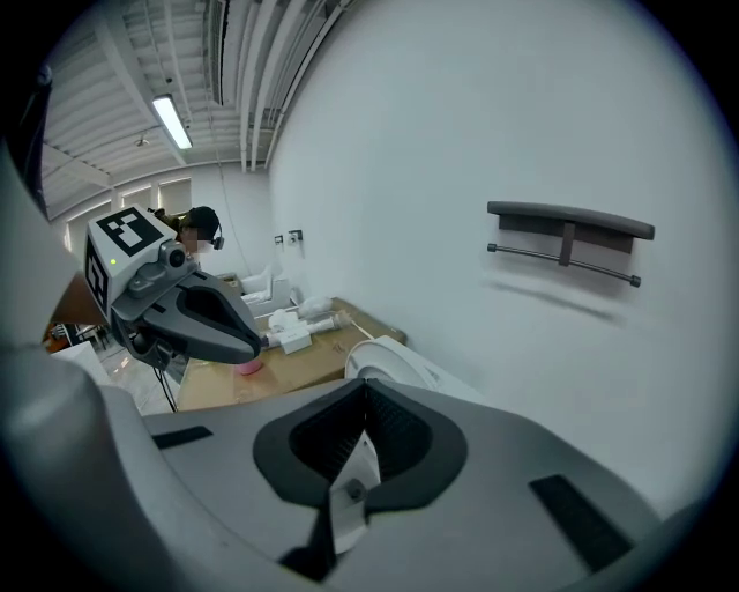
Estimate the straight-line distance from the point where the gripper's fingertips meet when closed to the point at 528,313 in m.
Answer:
0.416

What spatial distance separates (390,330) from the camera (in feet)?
2.279

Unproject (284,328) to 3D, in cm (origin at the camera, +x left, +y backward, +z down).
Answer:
(34.9, -69.5, 15.4)

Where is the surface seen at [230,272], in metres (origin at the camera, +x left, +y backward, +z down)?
(2.745, -2.983, -0.414)

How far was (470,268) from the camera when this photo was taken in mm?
405

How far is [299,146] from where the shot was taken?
1.227m

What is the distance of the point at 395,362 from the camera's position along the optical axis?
313mm

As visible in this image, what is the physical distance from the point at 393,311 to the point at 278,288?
1619 millimetres

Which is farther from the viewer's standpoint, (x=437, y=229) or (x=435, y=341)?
(x=435, y=341)

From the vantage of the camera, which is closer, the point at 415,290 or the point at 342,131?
the point at 415,290

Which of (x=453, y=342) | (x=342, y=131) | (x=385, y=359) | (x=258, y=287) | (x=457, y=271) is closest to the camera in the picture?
(x=385, y=359)

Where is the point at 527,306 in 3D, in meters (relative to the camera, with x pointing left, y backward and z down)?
(-0.355, -0.305, 0.031)

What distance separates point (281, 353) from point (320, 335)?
174 millimetres

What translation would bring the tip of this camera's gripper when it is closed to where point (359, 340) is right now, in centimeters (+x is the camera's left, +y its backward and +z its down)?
(2.0, -55.3, 13.1)

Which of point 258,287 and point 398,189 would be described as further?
point 258,287

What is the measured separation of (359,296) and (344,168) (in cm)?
65.4

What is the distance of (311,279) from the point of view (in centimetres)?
155.1

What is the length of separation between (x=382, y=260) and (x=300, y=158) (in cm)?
132.9

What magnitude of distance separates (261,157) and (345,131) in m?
3.261

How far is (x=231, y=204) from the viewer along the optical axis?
269.4 centimetres

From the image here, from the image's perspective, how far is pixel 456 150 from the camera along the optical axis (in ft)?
1.118

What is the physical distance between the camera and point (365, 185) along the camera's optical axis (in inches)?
26.00

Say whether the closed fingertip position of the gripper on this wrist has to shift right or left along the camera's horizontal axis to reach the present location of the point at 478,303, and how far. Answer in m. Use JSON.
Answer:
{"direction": "right", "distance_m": 0.296}

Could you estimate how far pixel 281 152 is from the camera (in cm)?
181.7

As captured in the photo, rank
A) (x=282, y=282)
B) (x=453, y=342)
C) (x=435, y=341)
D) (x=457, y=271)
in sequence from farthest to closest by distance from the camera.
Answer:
(x=282, y=282) → (x=435, y=341) → (x=453, y=342) → (x=457, y=271)

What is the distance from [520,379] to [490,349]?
11.2 cm

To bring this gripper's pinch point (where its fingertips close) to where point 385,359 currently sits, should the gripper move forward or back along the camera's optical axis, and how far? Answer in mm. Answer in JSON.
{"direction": "forward", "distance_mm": 232}
